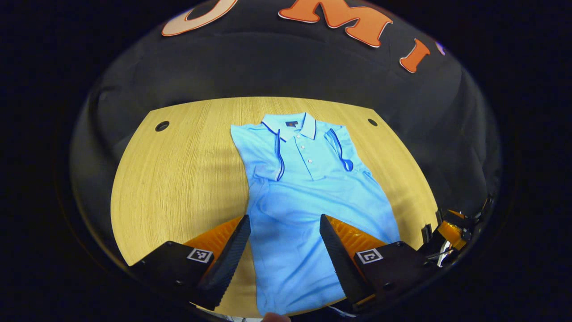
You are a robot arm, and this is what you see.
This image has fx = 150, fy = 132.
Need depth of the table near (179,170) from the camera. [millimeters] Digits only. Answer: 271
between the point at (374,131) and the point at (252,83) which is further from camera Answer: point at (374,131)
Check: the point at (254,248) nearer than 410 mm to camera? (yes/no) Answer: yes
Along the viewing direction, how far away is the point at (315,246)? [millimeters] Digits only. Answer: 220
How far does the point at (377,107) lie from the point of view of this shot? [millimeters] Digits only. Answer: 602
how far past the point at (285,180) is the point at (402,125), depth-wise
[millimeters] Digits only. Answer: 353
Tell me the distance between the point at (254,248) and the point at (252,83). [millimeters] Digits only. Answer: 544
